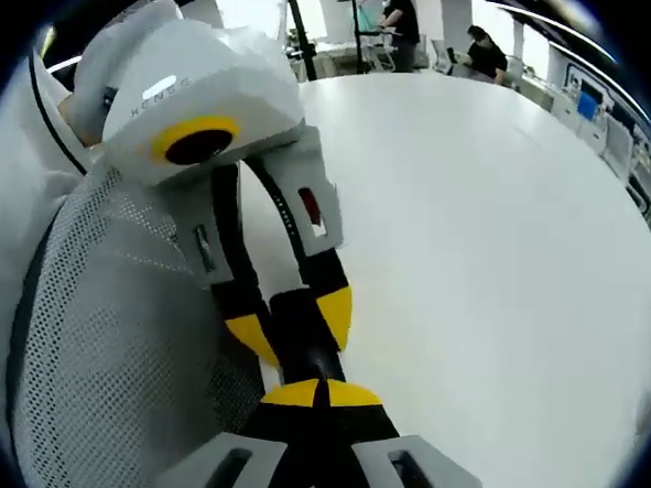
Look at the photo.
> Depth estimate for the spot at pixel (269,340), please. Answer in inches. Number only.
5.5
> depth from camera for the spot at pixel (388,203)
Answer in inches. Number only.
9.0
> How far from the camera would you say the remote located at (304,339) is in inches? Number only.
5.8
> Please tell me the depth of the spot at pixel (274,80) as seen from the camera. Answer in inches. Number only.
2.1
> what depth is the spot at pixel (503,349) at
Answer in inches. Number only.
5.0
